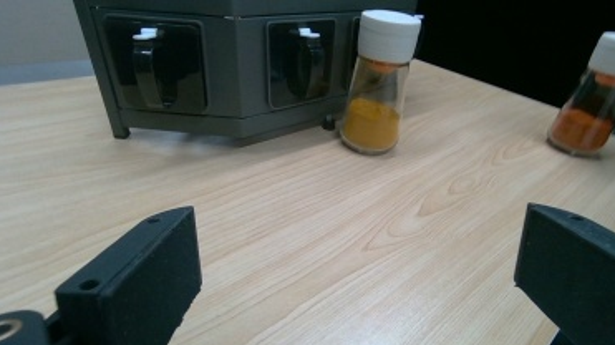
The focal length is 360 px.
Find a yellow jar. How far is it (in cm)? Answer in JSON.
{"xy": [380, 82], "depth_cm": 37.1}
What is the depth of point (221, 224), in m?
0.295
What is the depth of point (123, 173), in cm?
34.1
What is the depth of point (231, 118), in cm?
37.1
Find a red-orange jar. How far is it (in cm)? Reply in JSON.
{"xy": [605, 93], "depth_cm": 42.6}
